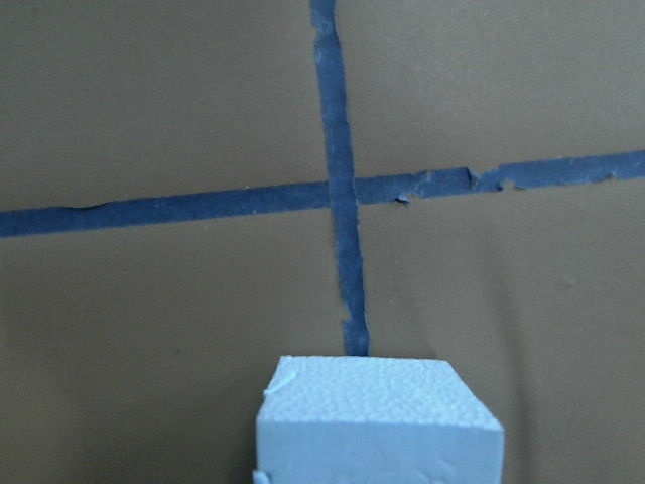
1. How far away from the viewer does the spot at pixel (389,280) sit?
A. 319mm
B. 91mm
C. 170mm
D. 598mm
C. 170mm
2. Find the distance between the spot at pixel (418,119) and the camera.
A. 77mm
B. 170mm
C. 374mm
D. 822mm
B. 170mm
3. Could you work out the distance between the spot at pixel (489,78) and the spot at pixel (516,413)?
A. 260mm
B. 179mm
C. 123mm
C. 123mm
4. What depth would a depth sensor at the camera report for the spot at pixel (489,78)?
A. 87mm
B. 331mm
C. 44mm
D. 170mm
D. 170mm
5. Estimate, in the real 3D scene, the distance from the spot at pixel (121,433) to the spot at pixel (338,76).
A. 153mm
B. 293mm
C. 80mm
A. 153mm
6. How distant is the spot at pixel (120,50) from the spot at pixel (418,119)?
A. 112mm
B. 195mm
A. 112mm
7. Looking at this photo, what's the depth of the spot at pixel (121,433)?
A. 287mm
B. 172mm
B. 172mm
